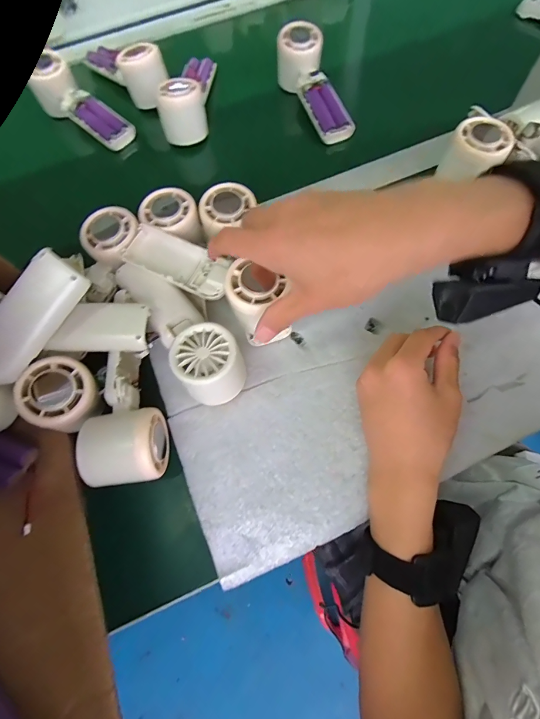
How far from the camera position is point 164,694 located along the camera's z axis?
2.655 feet

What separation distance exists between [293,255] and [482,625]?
0.301 meters

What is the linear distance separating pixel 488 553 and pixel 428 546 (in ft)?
0.462

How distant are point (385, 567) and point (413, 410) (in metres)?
0.115

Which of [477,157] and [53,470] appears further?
[477,157]

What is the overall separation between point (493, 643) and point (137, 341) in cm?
34.0

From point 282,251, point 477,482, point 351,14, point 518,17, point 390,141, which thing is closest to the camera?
point 282,251

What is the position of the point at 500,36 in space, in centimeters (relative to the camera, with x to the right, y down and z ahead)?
(36.0, -50.5, 53.9)

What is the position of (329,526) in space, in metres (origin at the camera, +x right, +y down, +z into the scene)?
(0.047, 0.132, 0.273)

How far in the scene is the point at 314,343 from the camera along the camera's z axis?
0.333m

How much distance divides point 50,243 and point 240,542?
511 mm

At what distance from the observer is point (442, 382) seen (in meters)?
0.256

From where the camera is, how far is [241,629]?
931 millimetres

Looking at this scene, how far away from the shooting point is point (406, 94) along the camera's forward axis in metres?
0.681

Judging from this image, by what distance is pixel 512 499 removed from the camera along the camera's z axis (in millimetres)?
355

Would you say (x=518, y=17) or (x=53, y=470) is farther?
(x=518, y=17)

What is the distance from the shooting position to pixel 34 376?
278mm

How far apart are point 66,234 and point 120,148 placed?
0.548ft

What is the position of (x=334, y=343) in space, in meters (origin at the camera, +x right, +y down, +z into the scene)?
(0.062, -0.015, 0.328)

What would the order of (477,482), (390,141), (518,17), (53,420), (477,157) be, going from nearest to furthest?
(53,420), (477,157), (477,482), (518,17), (390,141)

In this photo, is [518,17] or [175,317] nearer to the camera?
[175,317]

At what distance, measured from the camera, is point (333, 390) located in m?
0.313

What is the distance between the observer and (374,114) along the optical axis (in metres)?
0.735
